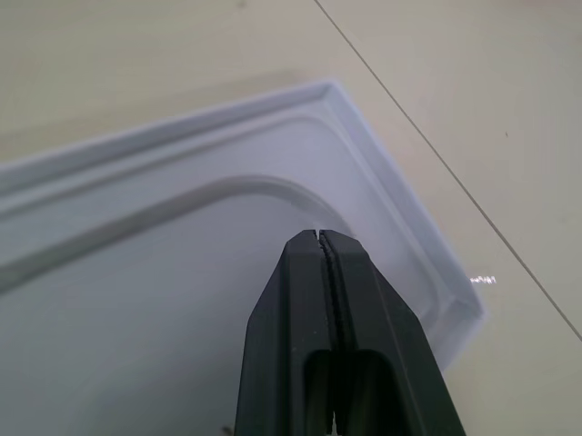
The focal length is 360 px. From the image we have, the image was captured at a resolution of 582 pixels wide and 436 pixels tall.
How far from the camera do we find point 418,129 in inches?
6.55

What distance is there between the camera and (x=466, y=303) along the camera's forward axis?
13.1cm

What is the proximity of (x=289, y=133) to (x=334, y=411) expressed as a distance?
0.315ft

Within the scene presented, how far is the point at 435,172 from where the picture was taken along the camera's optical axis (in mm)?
156

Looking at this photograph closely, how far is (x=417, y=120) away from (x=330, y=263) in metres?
0.121

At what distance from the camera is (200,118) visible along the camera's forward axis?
0.115 meters

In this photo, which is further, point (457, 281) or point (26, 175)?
point (457, 281)

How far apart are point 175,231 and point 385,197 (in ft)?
0.266

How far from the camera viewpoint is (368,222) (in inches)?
5.01

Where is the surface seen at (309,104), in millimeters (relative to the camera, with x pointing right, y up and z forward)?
(9, 46, 144)

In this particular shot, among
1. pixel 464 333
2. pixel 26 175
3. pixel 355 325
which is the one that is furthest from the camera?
pixel 464 333

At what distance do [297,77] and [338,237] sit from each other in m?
0.086

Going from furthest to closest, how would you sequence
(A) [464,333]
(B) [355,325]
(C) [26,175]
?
(A) [464,333] → (C) [26,175] → (B) [355,325]

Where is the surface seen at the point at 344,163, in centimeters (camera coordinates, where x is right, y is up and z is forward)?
(2.3, 2.1, 14.0)

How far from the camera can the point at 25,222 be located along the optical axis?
87 mm

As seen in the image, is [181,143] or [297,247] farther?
[181,143]

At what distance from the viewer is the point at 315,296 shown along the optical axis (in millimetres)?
66

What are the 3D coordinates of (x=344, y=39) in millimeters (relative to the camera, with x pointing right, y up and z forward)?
(28, 88, 175)

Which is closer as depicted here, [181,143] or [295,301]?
[295,301]

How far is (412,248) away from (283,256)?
7.1 centimetres

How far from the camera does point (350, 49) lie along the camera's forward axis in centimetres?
17.3

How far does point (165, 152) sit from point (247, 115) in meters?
0.033

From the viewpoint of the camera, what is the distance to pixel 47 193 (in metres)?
0.091
